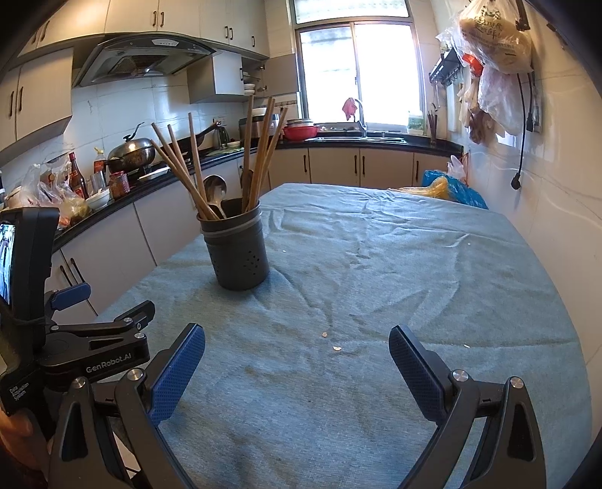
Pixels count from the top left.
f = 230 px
Q: How far back from the lens is the metal spoon at x=214, y=190? Round it.
A: Approximately 28 centimeters.
Q: How far off is the spot at x=225, y=421 from whoever took this picture? Round it.
A: Approximately 15 centimeters.
Q: Distance from camera to the spot at x=429, y=264: does it exceed 50 centimeters?
A: No.
Q: How much distance lies between the metal spoon at x=214, y=190 and the spot at x=183, y=199, point to point? Round it.
A: Approximately 93 centimeters.
Q: Distance of the spot at x=263, y=64 from the lens? Round it.
A: Approximately 165 centimeters.
Q: Depth of the spot at x=183, y=199 minus depth of the spot at x=206, y=398? Round it.
A: Approximately 89 centimeters.
Q: How far back from the spot at x=319, y=363 is the spot at x=142, y=116 along the optical axis? Round it.
A: Approximately 88 centimeters.
